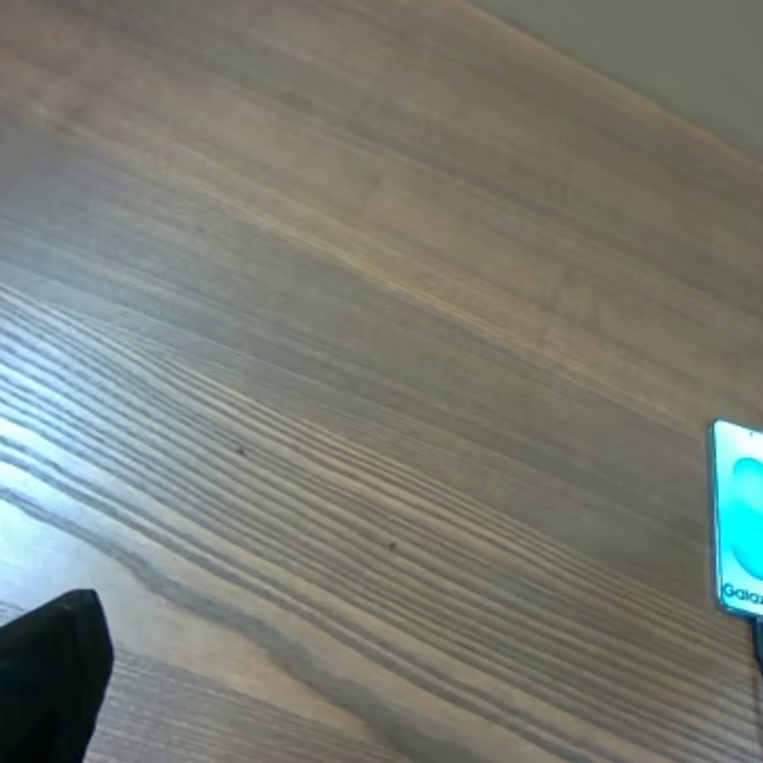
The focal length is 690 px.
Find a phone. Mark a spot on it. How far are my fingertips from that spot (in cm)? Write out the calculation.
Where the fingertips would meet: at (443, 626), depth ≈ 9.5 cm
Phone: at (755, 528), depth ≈ 48.8 cm
Forward = object depth − fingertip depth = 48.8 − 9.5 = 39.3 cm
Right of the fingertips ≈ 21.9 cm
Down from the fingertips ≈ 7.0 cm
Distance = √(forward² + right² + down²) = √(39.3² + 21.9² + 7.0²) = 45.5 cm
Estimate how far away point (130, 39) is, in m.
0.518
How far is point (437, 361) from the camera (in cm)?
47.2
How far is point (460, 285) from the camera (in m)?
0.511
